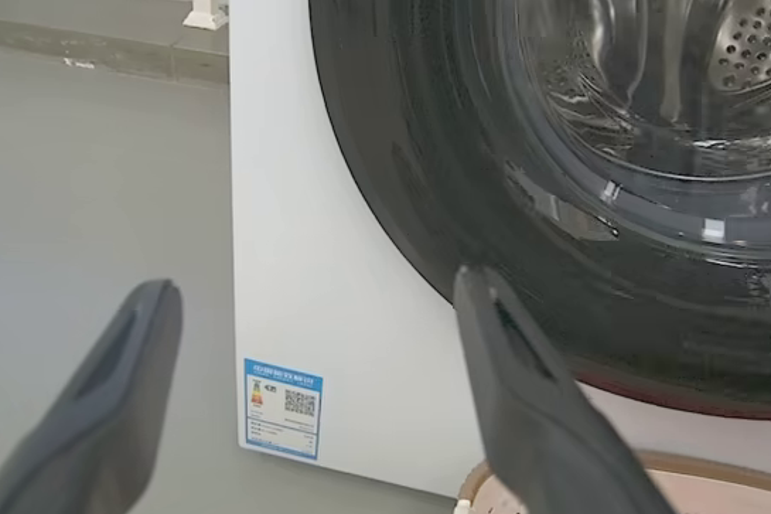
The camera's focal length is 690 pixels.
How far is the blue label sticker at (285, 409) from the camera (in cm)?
56.9
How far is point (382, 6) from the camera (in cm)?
33.5
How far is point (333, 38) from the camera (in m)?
0.341
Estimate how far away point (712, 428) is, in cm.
44.9
